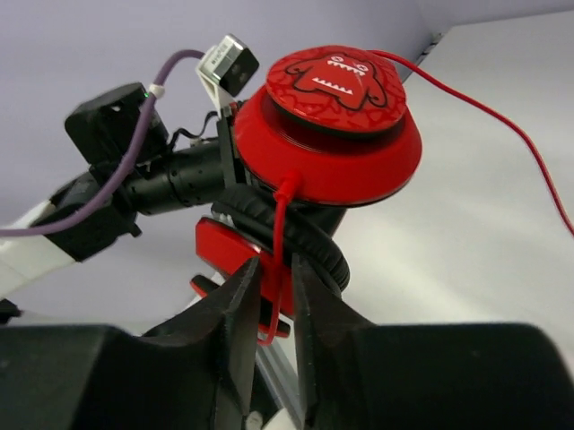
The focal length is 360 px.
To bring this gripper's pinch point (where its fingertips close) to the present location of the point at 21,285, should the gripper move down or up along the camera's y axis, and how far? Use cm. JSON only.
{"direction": "down", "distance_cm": 5.1}

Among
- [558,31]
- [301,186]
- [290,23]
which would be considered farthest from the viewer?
[290,23]

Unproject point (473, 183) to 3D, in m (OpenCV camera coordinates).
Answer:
(0.252, -0.047, 0.481)

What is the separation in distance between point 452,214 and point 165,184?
1.206 ft

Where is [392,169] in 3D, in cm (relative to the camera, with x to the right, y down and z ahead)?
(4.0, -1.9, 13.7)

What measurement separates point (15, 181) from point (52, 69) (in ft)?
0.64

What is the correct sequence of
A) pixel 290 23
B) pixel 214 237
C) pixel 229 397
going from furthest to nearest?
pixel 290 23
pixel 214 237
pixel 229 397

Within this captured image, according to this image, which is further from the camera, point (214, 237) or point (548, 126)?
point (548, 126)

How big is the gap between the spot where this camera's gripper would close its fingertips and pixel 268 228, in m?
0.02

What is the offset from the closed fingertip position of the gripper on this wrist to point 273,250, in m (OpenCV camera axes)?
(-0.001, -0.005, 0.002)

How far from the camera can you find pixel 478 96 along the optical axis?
0.57 meters

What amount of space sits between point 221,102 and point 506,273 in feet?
1.14

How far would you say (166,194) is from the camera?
320mm

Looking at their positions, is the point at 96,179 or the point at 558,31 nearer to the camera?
the point at 96,179

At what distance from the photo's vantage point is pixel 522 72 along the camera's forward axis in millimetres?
538

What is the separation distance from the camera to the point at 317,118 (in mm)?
127

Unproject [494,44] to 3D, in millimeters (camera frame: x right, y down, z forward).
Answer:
(364, -306, 619)

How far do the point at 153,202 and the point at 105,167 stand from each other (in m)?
0.05

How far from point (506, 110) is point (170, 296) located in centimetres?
71.7

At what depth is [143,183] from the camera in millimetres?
316

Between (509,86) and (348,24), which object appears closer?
(509,86)

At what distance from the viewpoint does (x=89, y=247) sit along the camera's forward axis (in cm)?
33.5

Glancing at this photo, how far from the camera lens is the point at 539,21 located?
0.57 meters

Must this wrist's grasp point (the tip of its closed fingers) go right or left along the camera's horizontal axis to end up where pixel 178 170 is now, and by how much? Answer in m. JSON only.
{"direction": "left", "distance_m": 0.092}

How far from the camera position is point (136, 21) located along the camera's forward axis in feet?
1.89

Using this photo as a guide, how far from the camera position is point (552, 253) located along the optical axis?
366 millimetres

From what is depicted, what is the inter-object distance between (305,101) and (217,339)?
94 mm
